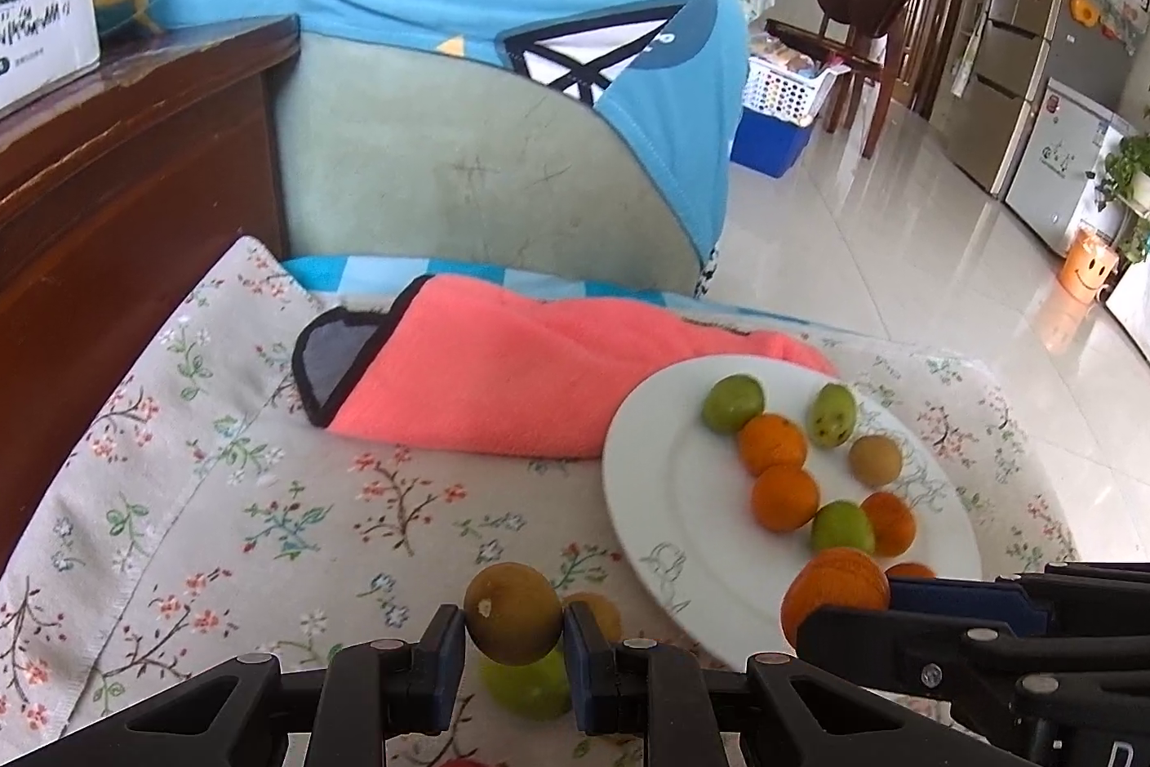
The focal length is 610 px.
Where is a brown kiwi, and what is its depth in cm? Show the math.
Location: (511, 605)
Endpoints: (512, 563), (512, 665)
Apparent size = 665 − 563 = 102 px
Real size ≈ 2.5 cm
Depth = focal length × real size ÷ apparent size = 610 × 2.5 ÷ 102 = 15.0 cm
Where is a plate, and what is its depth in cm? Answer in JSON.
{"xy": [679, 483], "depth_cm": 27.7}
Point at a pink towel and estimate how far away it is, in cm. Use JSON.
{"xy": [470, 365], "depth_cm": 29.0}
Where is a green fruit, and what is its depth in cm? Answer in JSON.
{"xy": [733, 403], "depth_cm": 28.9}
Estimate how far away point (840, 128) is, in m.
2.104
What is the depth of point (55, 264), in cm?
19.7
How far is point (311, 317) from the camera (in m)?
0.359
